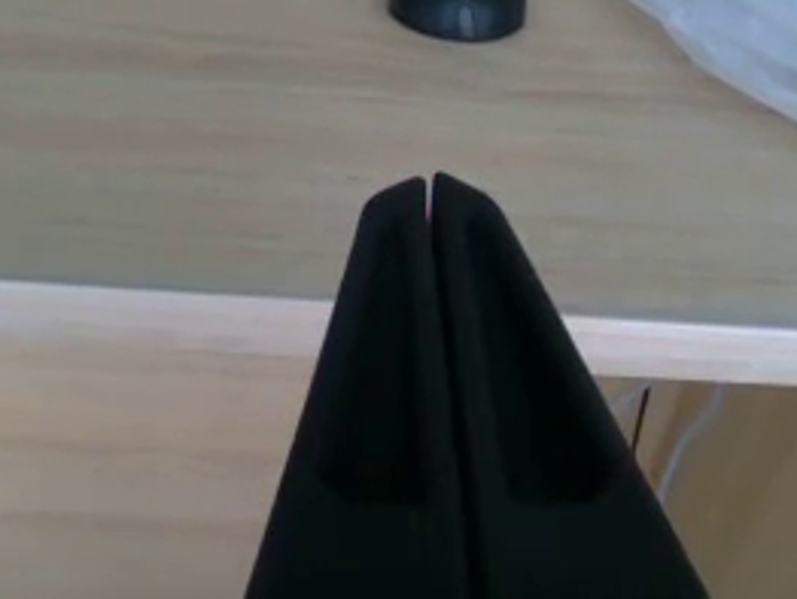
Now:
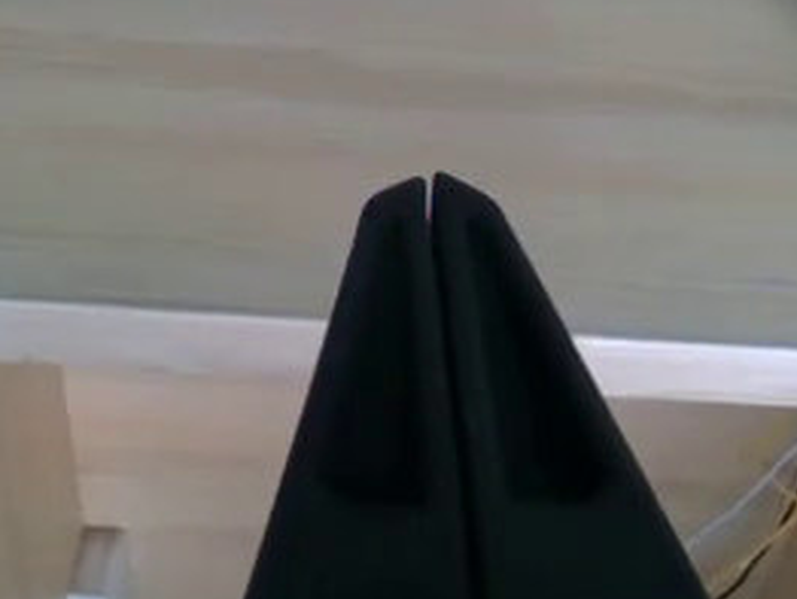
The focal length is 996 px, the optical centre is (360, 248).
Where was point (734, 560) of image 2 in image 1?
hidden
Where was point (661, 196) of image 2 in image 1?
[44, 144]
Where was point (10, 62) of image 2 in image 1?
out of view
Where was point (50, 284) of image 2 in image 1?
out of view
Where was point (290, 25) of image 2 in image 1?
out of view
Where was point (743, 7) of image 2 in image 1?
out of view
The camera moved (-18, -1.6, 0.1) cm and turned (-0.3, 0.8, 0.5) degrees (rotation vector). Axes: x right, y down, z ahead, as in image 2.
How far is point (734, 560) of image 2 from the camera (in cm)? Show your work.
Match in image 1: hidden, so can't triangulate
Estimated depth ≈ 102.6 cm
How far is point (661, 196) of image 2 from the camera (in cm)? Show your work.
Match in image 1: (44, 144)
Lens distortion: small
With the camera's turn undone = (44, 144) rotated by (0.3, -0.8, -0.5) degrees = (28, 141)
Parallax in x = 28 − 661 = -633 px
Pixels from centre = 28 − 360 = -332 px
Depth = (focal length × move right − pixels from centre × move ahead) ÷ parallax = (996 × (-18) − (-332) × 0.1) ÷ (-633) = (-17928 − (-33.2)) ÷ (-633) = -17894.8 ÷ (-633) = 28.3 cm
